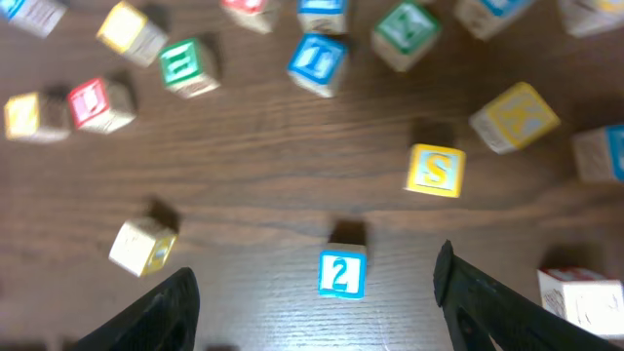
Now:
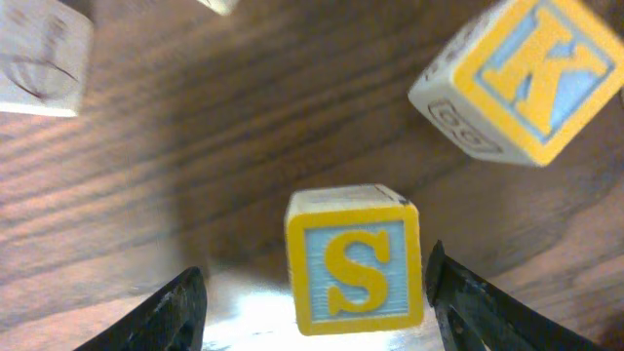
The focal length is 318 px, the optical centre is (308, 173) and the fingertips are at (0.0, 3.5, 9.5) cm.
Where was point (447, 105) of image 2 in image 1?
[482, 123]
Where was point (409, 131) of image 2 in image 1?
[467, 135]
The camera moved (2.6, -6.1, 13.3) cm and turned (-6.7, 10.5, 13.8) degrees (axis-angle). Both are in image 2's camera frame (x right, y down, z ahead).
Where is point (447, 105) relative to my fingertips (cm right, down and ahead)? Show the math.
In image 1: (482, 123)
Lens distortion: small
With the camera's turn undone = (482, 123) rotated by (6.7, -10.5, -13.8) degrees = (397, 57)
Disparity in x = 397 - 447 = -50 px
Pixels from centre = 397 - 308 = 89 px
Depth = (focal length × move right - pixels from centre × move ahead) / disparity = (318 × 2.6 - 89 × 13.3) / (-50) = (826.8 - 1183.7) / (-50) = -356.9 / (-50) = 7.1 cm
Right of the camera = (x - centre x) × depth / focal length = (447 - 308) × 7.1 / 318 = 3.1 cm
Down from the camera = (y - centre y) × depth / focal length = (105 - 173) × 7.1 / 318 = -1.5 cm
From the fingertips = (right, down, depth) - fingertips = (3.1, -1.5, 7.1) - (0.0, 3.5, 9.5) = (3.1, -5.0, -2.4) cm
Between the fingers? no
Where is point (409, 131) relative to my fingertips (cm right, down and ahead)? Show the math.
In image 1: (467, 135)
Lens distortion: small
With the camera's turn undone = (467, 135) rotated by (6.7, -10.5, -13.8) degrees = (386, 72)
Disparity in y = 72 - 131 = -59 px
Pixels from centre = 72 - 173 = -101 px
Depth = (focal length × move down - pixels from centre × move ahead) / disparity = (318 × (-6.1) - (-101) × 13.3) / (-59) = (-1939.8 - (-1343.3)) / (-59) = -596.5 / (-59) = 10.1 cm
Right of the camera = (x - centre x) × depth / focal length = (409 - 308) × 10.1 / 318 = 3.2 cm
Down from the camera = (y - centre y) × depth / focal length = (131 - 173) × 10.1 / 318 = -1.3 cm
From the fingertips = (right, down, depth) - fingertips = (3.2, -1.3, 10.1) - (0.0, 3.5, 9.5) = (3.2, -4.8, 0.6) cm
Between the fingers? no
